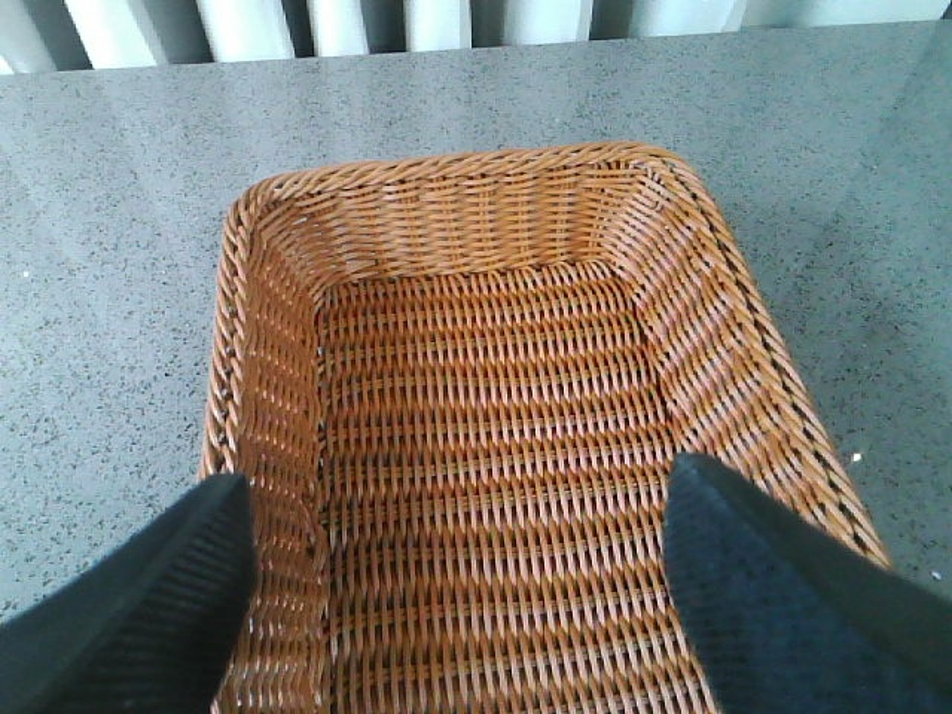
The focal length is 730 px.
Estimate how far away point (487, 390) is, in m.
0.367
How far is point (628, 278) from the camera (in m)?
0.407
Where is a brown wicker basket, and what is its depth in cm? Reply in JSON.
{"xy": [448, 223], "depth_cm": 39.8}
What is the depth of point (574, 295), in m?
0.403
